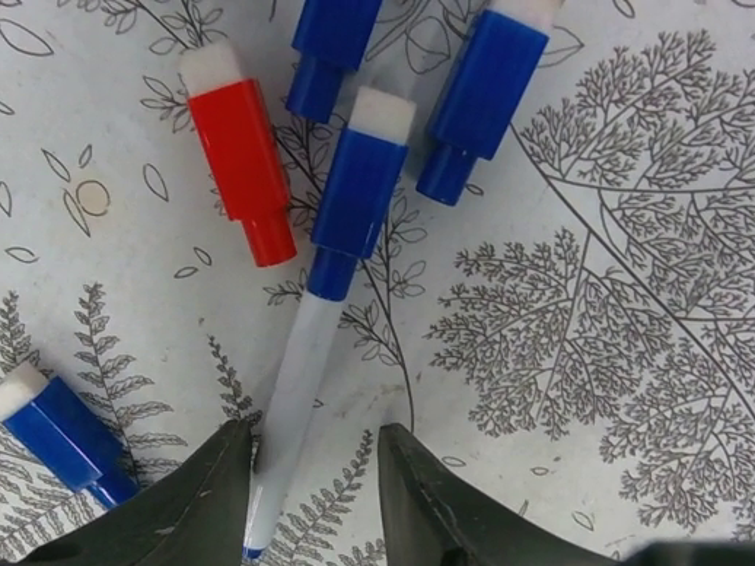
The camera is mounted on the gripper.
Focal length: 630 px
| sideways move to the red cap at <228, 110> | left: 1.6cm |
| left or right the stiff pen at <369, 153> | right |
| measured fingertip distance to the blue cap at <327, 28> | 8.6cm |
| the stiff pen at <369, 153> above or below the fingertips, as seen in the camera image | above |
